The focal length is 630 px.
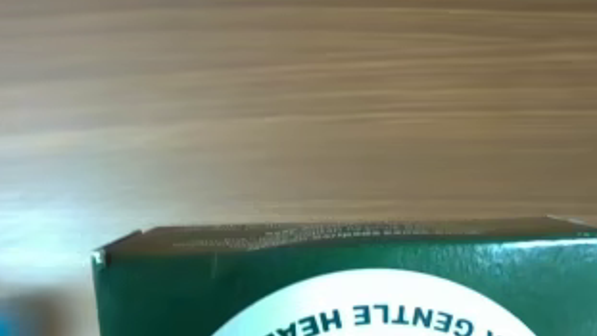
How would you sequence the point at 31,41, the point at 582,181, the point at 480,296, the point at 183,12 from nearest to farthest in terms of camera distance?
1. the point at 480,296
2. the point at 582,181
3. the point at 183,12
4. the point at 31,41

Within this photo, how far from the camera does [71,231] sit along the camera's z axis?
340 mm

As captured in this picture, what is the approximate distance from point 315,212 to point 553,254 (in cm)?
23.5

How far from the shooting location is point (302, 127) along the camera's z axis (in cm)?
31.9

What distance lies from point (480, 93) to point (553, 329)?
0.789 ft

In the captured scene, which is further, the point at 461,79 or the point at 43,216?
the point at 43,216

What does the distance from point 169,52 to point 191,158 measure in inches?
2.43

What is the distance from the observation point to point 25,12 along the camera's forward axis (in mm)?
388

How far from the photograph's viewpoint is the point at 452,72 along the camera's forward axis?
304 mm

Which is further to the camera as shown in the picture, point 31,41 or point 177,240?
point 31,41

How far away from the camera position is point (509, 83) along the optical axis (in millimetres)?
295

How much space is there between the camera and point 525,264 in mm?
71

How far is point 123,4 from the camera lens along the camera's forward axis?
0.369 meters

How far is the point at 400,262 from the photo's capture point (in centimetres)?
7.1

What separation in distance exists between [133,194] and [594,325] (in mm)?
290

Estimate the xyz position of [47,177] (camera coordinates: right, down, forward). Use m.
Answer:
(-0.132, 0.006, 0.353)

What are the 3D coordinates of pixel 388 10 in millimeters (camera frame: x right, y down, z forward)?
(47, -80, 323)

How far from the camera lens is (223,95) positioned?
0.336m

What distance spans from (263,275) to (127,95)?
11.73 inches

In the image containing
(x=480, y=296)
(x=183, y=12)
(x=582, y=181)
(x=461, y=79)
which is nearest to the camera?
(x=480, y=296)

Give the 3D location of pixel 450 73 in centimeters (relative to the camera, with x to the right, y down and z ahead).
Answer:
(7.5, -4.6, 30.4)

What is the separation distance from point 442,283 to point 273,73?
26.9cm

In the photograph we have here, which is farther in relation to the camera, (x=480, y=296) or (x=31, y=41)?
(x=31, y=41)
